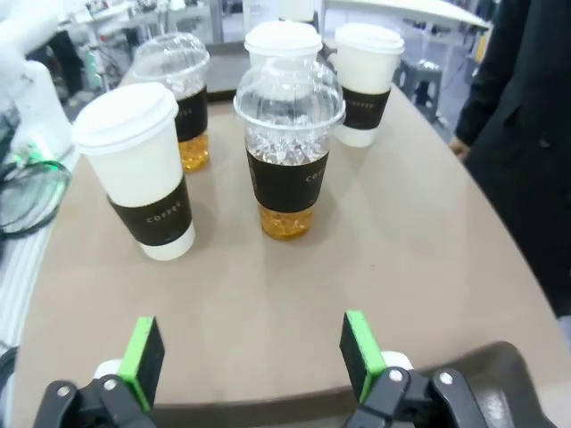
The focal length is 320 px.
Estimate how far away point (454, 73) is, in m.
3.009
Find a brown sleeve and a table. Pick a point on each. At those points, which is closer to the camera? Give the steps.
Brown sleeve: pixel (287, 183), depth ≈ 27.3 cm
Table: pixel (401, 251), depth ≈ 33.5 cm
Comparison: 27.3 < 33.5
Closer to the camera: brown sleeve
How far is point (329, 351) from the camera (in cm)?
26.3
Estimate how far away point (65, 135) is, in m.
0.679
